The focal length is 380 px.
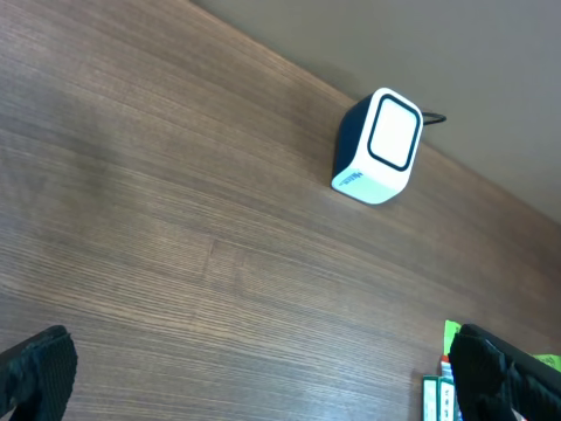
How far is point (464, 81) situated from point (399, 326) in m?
0.34

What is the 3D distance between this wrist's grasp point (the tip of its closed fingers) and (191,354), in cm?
28.0

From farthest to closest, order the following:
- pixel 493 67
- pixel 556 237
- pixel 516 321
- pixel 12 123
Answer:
pixel 556 237 > pixel 516 321 > pixel 493 67 > pixel 12 123

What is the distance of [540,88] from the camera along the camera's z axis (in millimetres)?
515

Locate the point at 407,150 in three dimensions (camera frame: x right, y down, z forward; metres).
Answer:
(0.159, -0.076, 0.485)

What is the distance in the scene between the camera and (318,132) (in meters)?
0.52

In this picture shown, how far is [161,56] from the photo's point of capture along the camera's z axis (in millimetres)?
420

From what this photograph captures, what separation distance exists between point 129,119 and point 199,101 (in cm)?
8.6

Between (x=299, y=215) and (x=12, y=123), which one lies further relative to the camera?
(x=299, y=215)

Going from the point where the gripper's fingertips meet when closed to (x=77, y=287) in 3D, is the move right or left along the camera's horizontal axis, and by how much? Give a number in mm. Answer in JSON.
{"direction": "left", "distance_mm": 167}

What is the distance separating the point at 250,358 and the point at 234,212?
151 millimetres

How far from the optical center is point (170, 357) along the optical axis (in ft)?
1.10

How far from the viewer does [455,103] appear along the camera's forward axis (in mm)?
562

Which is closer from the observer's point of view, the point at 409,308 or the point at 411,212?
the point at 409,308

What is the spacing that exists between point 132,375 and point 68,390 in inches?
10.01

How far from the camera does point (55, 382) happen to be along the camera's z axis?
85mm

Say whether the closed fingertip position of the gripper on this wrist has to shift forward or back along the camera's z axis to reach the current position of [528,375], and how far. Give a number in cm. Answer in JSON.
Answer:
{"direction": "back", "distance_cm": 2.5}

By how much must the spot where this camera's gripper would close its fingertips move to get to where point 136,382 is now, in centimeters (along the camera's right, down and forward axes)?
(-11.8, 11.2, 21.9)

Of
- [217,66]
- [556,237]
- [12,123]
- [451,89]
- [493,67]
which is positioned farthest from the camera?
[556,237]

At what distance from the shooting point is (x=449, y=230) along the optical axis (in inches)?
23.91

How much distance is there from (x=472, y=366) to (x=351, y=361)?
379 millimetres

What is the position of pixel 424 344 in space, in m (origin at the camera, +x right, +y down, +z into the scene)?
(0.191, 0.177, 0.508)

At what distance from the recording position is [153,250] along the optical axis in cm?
35.4

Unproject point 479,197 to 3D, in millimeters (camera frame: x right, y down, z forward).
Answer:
(352, -24, 683)

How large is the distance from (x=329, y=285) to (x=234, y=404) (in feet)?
0.55

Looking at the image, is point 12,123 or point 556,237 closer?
point 12,123

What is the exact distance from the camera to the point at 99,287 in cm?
32.1
